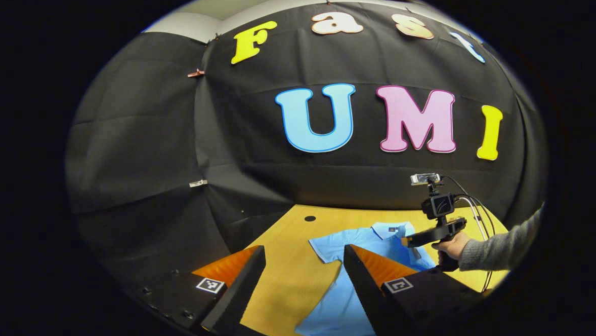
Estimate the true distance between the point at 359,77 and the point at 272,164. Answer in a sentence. It comes to 59.7 cm.
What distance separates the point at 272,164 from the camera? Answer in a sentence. It's 77.5 cm away.
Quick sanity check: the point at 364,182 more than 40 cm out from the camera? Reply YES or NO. YES.
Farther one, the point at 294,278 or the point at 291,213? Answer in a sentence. The point at 291,213 is further.
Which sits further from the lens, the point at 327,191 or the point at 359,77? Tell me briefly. Probably the point at 327,191.
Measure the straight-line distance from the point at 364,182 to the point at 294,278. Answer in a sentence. I'd say 52.7 cm.
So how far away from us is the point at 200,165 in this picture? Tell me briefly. 71.5 cm.
